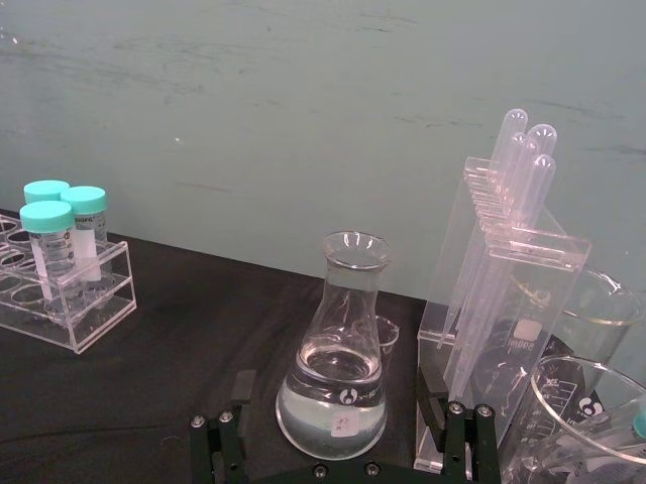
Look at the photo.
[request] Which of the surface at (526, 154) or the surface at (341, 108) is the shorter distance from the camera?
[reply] When the surface at (526, 154) and the surface at (341, 108) are compared by distance to the camera, the closer is the surface at (526, 154).
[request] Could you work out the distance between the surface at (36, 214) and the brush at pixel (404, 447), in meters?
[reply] I don't see a brush.
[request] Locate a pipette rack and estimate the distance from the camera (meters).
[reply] (495, 333), 0.223 m
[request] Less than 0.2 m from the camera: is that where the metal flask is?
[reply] I don't see the metal flask anywhere in the frame.
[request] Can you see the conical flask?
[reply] Yes.
